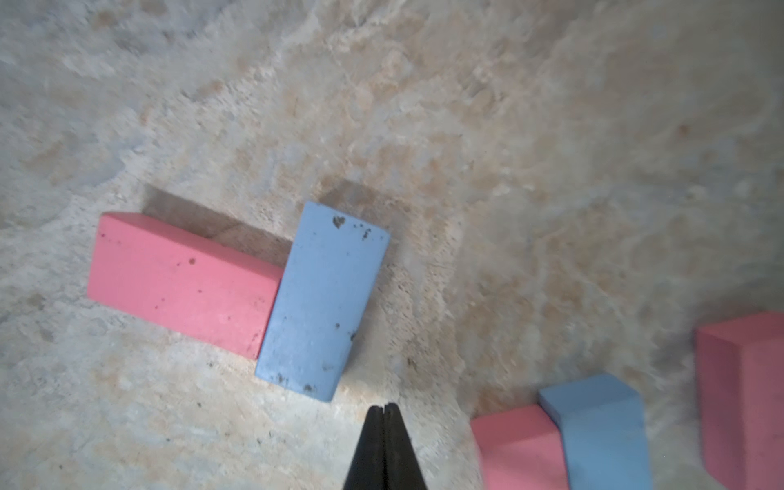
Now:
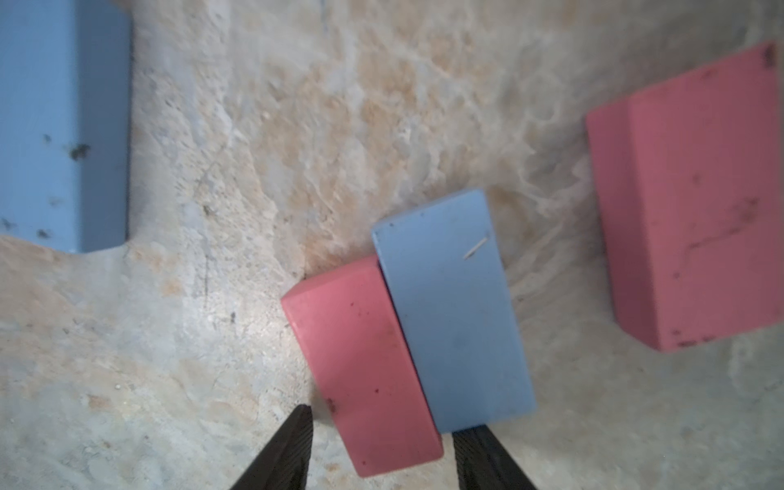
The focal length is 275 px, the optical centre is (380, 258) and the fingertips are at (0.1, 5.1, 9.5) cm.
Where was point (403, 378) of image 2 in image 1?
out of view
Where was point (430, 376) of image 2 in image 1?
out of view
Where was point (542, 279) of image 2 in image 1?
[653, 432]
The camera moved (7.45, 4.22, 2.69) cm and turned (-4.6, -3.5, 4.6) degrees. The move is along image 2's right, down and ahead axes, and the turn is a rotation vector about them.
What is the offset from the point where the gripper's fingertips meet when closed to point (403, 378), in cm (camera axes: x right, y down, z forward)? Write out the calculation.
Match in image 1: out of view, so can't triangulate
Depth by eye ≈ 7.9 cm
Right of the camera ≈ 0.7 cm
Down from the camera ≈ 3.2 cm
From the fingertips = (right, down, depth) - fingertips = (0.7, 3.2, 7.9) - (0.1, 5.1, 9.5) = (0.6, -1.9, -1.6) cm
Between the fingers? no
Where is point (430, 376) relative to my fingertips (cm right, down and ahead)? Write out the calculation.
Match in image 1: out of view, so can't triangulate
Depth by eye ≈ 7.8 cm
Right of the camera ≈ 1.4 cm
Down from the camera ≈ 3.1 cm
From the fingertips = (right, down, depth) - fingertips = (1.4, 3.1, 7.8) - (0.1, 5.1, 9.5) = (1.3, -2.0, -1.7) cm
Between the fingers? no
